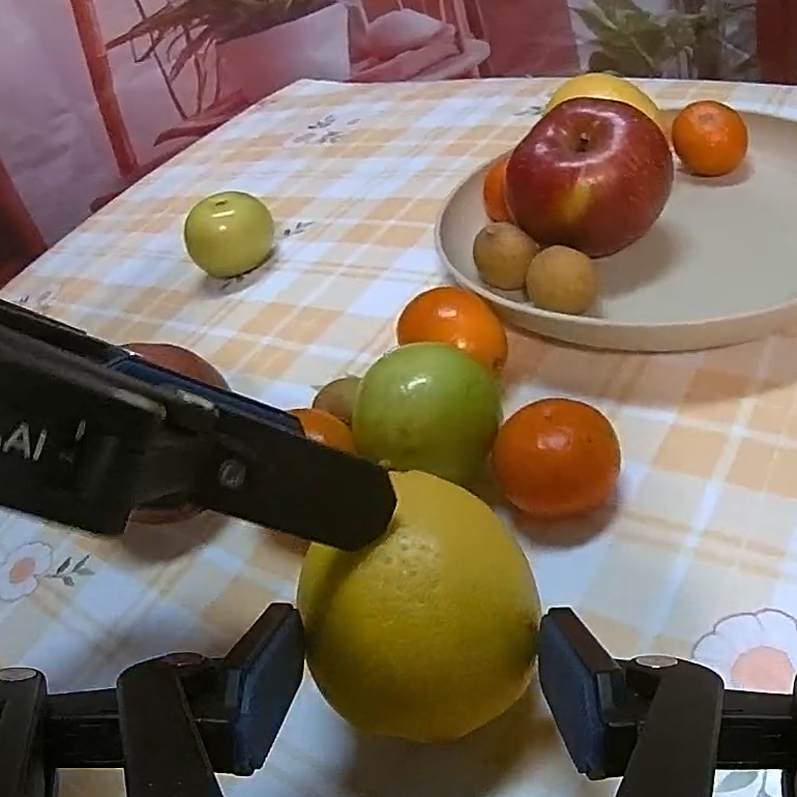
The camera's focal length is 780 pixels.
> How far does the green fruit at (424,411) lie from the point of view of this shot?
21.8 centimeters
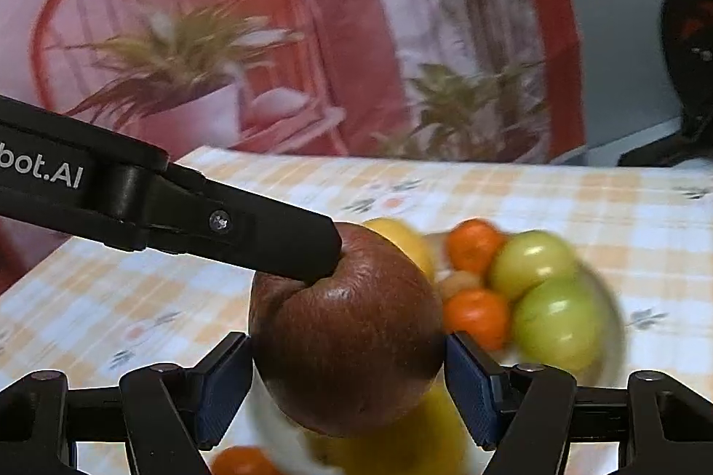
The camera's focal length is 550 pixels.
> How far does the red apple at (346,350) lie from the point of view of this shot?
12.2 centimeters
